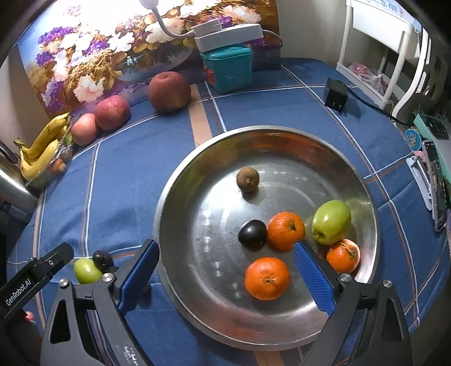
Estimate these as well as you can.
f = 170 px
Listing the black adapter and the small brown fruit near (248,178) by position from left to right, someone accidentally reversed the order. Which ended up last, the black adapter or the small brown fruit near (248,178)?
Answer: the small brown fruit
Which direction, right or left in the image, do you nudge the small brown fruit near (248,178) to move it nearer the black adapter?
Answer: right
